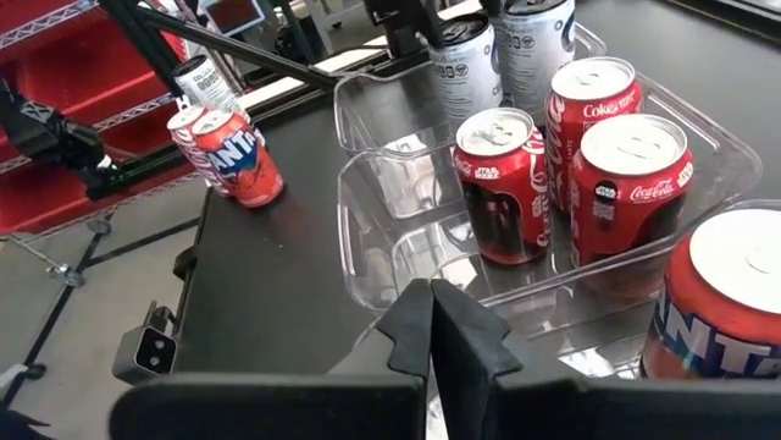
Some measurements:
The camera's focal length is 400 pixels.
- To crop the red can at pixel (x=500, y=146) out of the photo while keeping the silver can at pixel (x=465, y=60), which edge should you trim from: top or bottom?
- bottom
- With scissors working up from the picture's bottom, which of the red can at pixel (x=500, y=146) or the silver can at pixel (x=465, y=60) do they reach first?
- the red can
